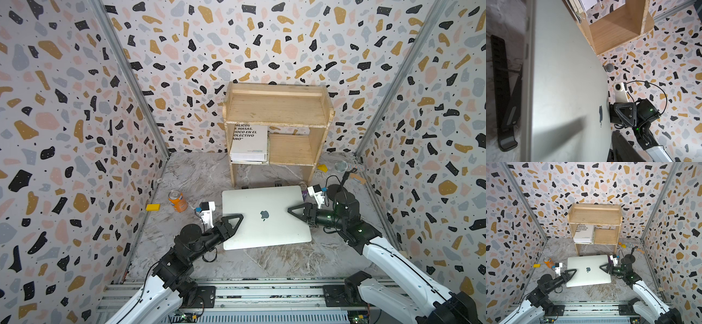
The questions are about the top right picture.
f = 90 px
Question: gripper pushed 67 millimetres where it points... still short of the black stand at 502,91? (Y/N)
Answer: Y

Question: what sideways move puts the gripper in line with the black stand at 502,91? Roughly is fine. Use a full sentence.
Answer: I need to move sideways to line up with the black stand at 502,91, and the move is 207 millimetres to the left.

